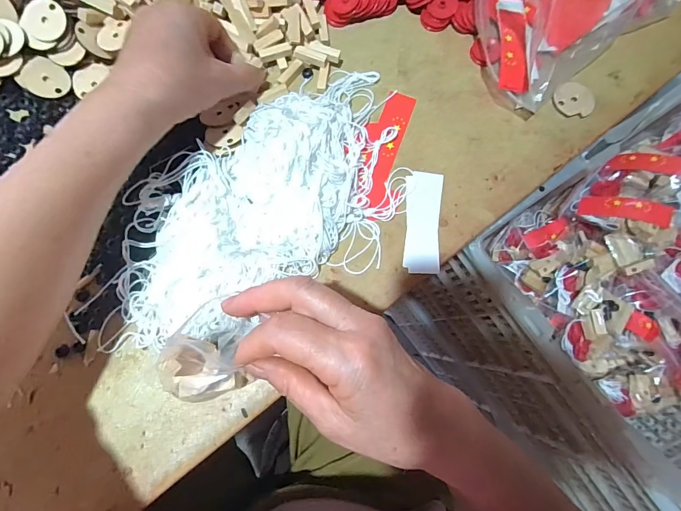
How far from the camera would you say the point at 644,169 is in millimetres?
427

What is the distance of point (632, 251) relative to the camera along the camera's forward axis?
424 millimetres

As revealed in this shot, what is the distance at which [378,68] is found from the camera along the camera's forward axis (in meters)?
0.359

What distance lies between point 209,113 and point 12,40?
0.173 meters

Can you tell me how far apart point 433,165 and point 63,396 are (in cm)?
36.2

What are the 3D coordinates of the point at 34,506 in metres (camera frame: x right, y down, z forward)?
(-0.222, 0.182, 0.264)

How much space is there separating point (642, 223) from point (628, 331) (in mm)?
143

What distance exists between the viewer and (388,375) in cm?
18.5

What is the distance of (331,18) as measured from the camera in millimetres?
365

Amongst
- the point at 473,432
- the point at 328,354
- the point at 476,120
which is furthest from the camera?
the point at 476,120

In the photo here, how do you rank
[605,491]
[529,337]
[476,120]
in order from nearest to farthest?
[476,120] < [529,337] < [605,491]

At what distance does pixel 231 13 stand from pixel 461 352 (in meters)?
0.619

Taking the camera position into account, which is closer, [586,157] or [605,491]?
[586,157]

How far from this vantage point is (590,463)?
49.7 cm

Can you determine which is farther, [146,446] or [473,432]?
[146,446]

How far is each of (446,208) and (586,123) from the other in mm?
164

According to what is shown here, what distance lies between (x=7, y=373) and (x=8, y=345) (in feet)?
0.059

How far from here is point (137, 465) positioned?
0.891 ft

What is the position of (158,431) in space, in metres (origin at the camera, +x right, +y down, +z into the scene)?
(-0.139, 0.135, 0.279)

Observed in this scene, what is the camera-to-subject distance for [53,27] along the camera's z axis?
31.8cm

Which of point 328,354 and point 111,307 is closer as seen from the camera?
point 328,354

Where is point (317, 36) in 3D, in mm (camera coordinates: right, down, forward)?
(-22, -212, 355)

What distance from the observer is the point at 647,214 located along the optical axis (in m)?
0.402
